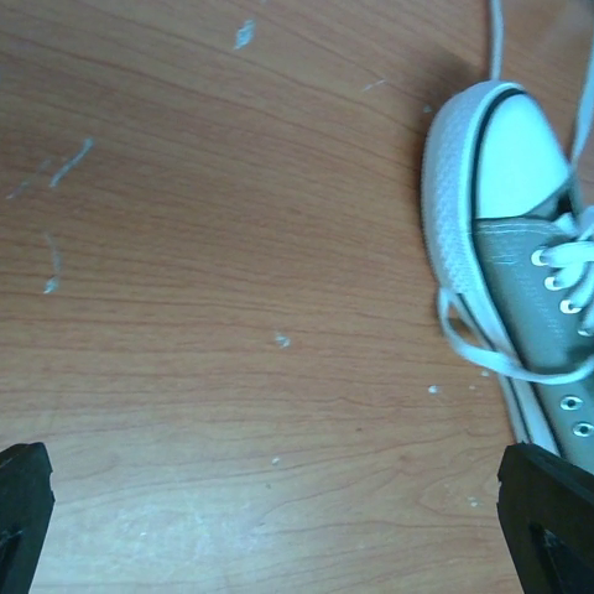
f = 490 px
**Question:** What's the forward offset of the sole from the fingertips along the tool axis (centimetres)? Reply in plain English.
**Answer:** For the fingertips to be even with the sole, the arm must advance 14.6 centimeters.

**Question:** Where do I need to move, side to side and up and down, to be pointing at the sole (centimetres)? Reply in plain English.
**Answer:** Before approaching the sole, the arm must first move 7.6 centimeters right and 4.3 centimeters up.

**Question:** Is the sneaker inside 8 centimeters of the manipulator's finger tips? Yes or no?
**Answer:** no

